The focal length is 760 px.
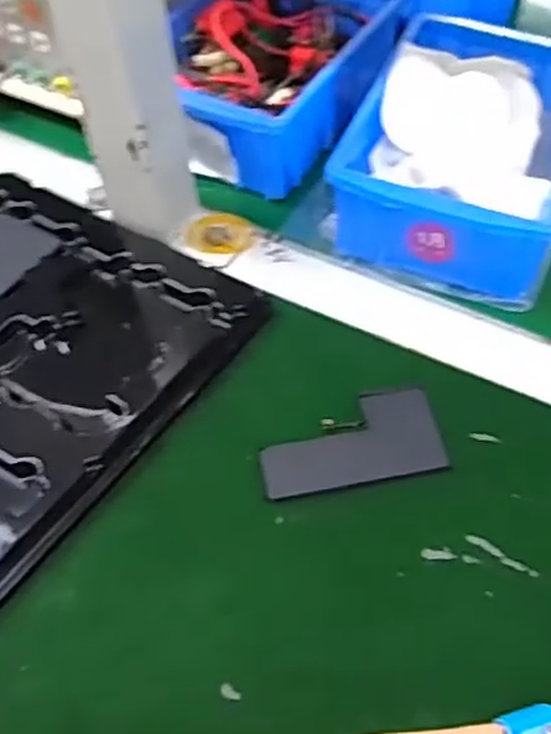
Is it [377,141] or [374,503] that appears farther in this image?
[377,141]

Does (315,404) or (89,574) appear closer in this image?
(89,574)

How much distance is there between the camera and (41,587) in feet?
1.143

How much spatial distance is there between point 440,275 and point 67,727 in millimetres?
319

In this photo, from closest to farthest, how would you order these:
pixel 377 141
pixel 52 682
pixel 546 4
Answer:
pixel 52 682
pixel 377 141
pixel 546 4

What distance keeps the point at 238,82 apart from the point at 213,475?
0.264 meters

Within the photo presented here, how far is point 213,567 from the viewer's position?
0.356 m

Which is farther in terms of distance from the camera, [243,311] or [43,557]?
[243,311]

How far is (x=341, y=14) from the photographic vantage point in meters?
0.564

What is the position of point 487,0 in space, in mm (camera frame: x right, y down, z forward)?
(170, -285, 615)

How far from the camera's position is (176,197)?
485mm

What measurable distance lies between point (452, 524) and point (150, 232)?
259 millimetres

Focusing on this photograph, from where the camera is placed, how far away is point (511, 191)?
450 millimetres

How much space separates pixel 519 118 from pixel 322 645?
0.336 meters

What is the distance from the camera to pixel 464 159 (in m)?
0.459

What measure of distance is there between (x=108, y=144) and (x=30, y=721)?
30.4 cm

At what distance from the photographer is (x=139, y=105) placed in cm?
42.7

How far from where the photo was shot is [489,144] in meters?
0.464

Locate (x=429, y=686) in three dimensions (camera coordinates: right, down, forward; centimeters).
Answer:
(7.0, 14.5, 32.4)

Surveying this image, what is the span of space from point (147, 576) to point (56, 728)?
0.074 meters

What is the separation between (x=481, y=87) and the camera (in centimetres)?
46.0

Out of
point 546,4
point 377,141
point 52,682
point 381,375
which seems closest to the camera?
point 52,682

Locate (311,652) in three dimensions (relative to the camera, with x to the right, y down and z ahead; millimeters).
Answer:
(17, 131, 333)
